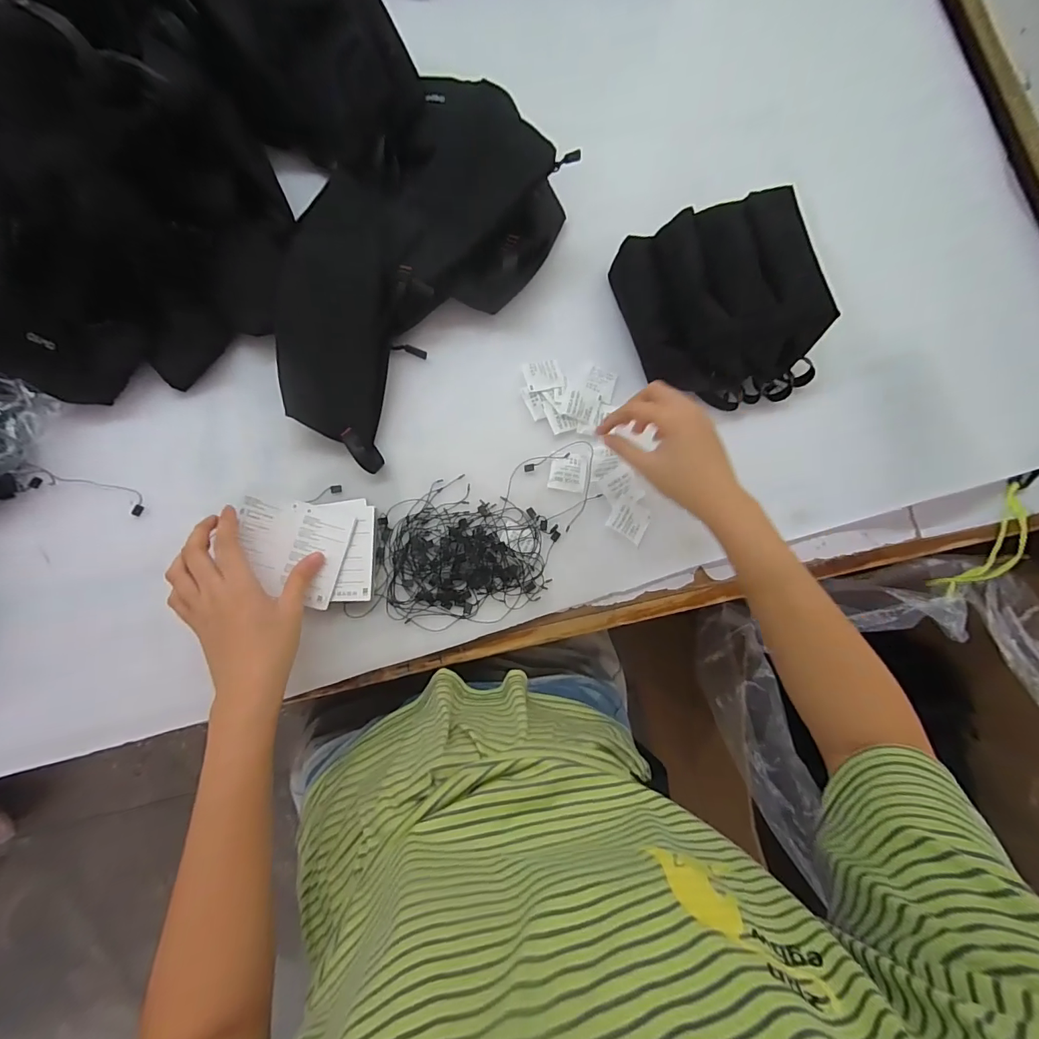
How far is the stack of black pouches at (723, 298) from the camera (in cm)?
48.9
